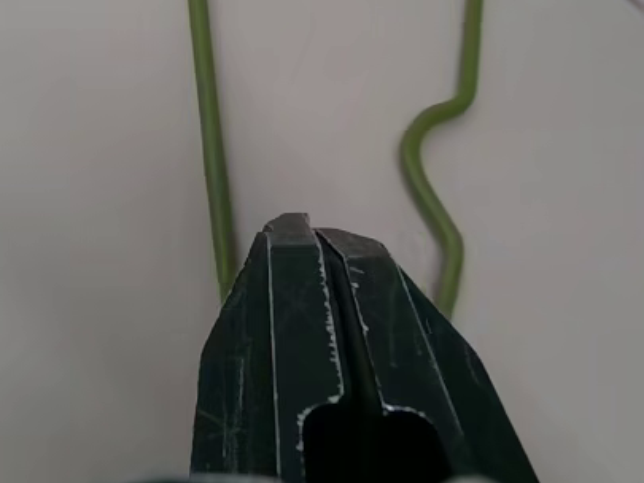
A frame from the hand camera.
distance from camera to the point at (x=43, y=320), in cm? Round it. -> 9 cm
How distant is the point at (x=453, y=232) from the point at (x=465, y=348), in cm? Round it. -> 6 cm
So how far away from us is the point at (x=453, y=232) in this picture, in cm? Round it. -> 13 cm
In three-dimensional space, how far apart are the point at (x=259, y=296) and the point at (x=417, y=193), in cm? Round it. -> 7 cm
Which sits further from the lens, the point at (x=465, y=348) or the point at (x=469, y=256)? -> the point at (x=469, y=256)
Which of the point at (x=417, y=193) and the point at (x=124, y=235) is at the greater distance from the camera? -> the point at (x=417, y=193)
